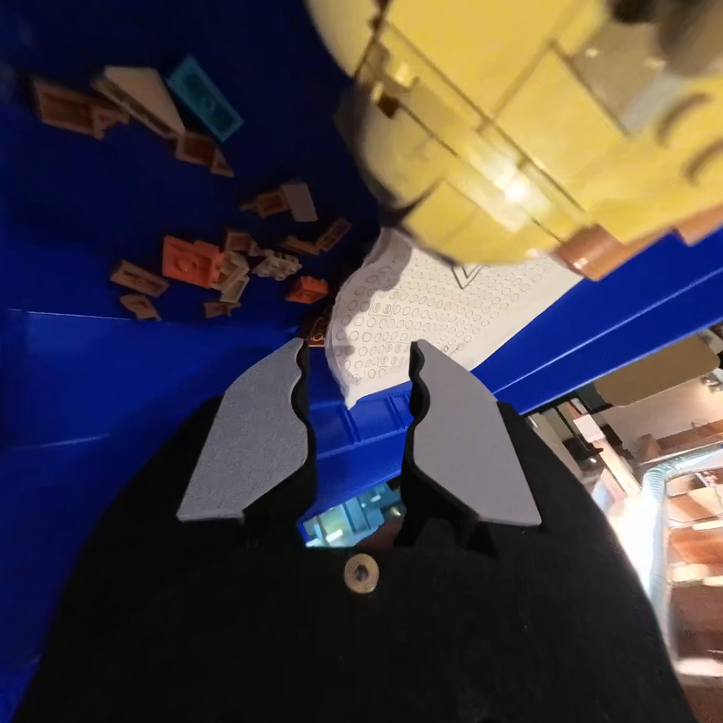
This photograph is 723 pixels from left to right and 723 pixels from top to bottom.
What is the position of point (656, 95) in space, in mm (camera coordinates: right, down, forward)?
(34, -30, 35)

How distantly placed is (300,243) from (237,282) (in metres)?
0.033

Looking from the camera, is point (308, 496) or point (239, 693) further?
point (308, 496)

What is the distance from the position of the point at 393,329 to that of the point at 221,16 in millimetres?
134

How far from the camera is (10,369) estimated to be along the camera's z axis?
0.317ft

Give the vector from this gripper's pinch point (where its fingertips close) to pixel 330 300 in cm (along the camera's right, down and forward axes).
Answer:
(-1.7, -2.6, 2.6)

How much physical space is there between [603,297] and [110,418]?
28.1cm

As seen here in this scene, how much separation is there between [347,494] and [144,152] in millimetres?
157

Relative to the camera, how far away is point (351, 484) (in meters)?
0.164

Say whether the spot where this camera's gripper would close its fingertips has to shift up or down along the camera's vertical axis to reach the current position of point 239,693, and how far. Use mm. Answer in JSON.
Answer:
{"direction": "down", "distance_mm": 50}

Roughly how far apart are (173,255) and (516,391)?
25.0 centimetres

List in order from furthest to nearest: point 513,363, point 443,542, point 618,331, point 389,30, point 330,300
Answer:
point 513,363, point 618,331, point 330,300, point 443,542, point 389,30

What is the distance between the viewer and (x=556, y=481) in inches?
2.76

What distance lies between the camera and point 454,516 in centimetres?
6.5

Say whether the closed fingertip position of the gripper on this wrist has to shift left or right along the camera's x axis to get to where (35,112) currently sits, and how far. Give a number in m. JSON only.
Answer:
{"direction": "left", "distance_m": 0.072}

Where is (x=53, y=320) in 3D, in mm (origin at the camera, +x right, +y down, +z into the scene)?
(-113, -15, 111)

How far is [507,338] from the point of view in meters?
0.236

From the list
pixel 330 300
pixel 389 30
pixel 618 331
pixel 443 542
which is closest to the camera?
pixel 389 30

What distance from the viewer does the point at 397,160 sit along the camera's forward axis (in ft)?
0.149

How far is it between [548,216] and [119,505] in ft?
0.319

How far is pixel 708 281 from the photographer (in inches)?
6.91

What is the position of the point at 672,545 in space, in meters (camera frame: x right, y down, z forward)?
(3.970, 2.349, 3.874)

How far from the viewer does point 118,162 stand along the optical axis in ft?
0.266

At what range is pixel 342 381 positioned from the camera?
0.559 ft

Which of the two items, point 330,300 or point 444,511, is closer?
point 444,511

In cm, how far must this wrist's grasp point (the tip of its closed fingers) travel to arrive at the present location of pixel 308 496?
8.1

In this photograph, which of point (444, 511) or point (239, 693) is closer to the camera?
point (239, 693)
